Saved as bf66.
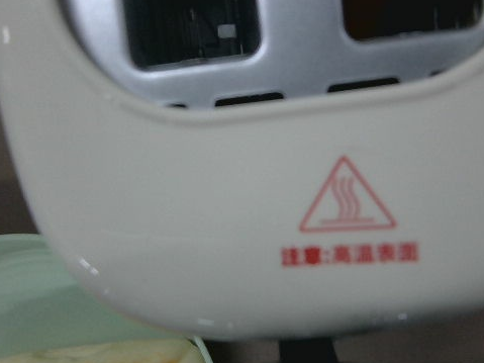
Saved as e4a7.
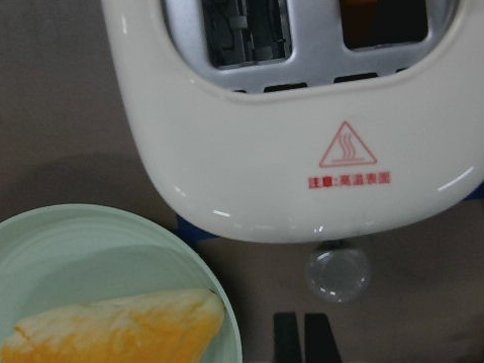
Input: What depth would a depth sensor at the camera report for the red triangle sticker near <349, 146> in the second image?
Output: Roughly 14.2 centimeters from the viewpoint.
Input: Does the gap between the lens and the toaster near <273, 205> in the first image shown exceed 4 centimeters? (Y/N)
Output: Y.
